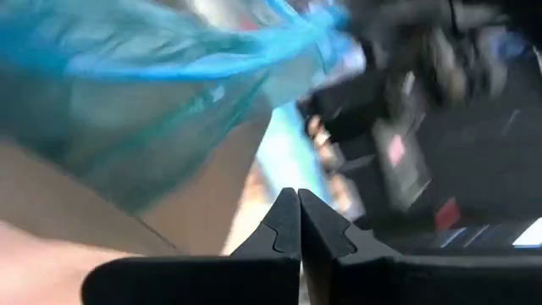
between point (303, 166) and point (404, 27) which is further from camera
When point (303, 166) and point (404, 27) are compared by camera distance, the farther is point (303, 166).
between point (314, 200) and point (196, 265) which is further from camera
When point (314, 200) and point (196, 265) are compared by camera distance, the farther is point (314, 200).
between point (423, 287) and point (28, 286) which is further from camera
When point (423, 287) and point (28, 286) are compared by camera distance, the farther is point (28, 286).
